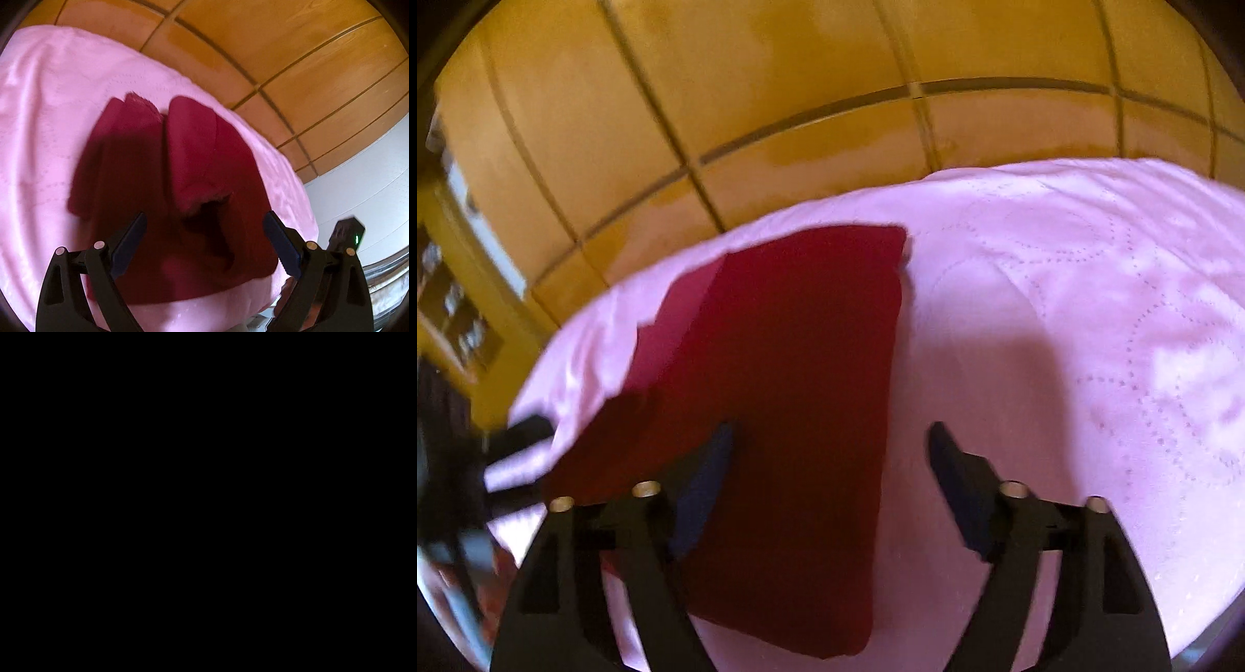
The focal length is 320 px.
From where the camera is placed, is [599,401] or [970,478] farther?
[599,401]

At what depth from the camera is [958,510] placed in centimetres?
7.9

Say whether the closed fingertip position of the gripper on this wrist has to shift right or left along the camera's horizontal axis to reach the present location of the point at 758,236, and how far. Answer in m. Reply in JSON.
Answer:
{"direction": "left", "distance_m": 0.105}

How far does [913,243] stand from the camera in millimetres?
288

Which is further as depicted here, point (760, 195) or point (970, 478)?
point (760, 195)

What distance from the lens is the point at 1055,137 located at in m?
0.35

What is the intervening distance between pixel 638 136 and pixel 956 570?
69.5 centimetres

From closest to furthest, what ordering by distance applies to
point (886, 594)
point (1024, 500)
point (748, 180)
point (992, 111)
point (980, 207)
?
point (1024, 500) → point (886, 594) → point (980, 207) → point (992, 111) → point (748, 180)

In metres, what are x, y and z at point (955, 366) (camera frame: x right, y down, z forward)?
(0.076, 0.013, 0.185)

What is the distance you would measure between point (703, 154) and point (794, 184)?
0.570 feet

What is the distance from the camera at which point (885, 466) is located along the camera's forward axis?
160 millimetres

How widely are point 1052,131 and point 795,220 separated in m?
0.46

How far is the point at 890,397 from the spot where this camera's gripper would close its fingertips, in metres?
0.07

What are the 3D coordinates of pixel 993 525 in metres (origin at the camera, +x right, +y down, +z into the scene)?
(0.041, 0.045, 0.063)

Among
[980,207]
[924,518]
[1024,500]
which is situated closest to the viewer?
[1024,500]

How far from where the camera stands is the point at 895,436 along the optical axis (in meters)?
0.17

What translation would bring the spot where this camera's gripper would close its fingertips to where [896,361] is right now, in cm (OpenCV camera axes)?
(4.1, -2.6, 7.4)

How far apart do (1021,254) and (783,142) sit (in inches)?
15.84

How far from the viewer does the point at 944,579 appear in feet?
0.36

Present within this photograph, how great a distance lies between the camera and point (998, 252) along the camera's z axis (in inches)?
9.46

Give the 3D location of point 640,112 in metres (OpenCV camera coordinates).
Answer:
(-0.331, -0.406, 0.373)

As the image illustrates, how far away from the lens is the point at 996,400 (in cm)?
16.0

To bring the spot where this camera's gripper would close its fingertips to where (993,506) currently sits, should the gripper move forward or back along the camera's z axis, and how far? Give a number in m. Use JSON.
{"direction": "back", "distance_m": 0.061}

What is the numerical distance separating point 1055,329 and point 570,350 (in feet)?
2.33

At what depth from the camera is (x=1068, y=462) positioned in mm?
120

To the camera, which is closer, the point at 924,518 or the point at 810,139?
the point at 924,518

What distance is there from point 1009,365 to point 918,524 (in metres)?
0.11
